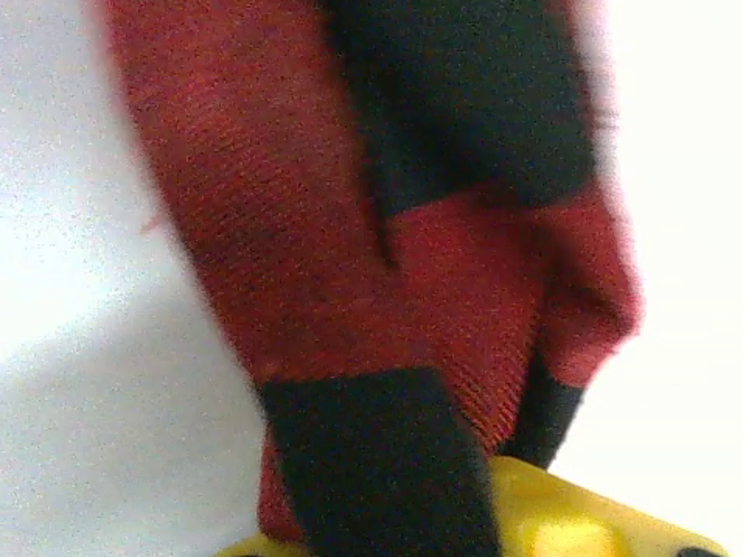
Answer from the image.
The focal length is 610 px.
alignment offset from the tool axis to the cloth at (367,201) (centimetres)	left: 1.2 / up: 4.8
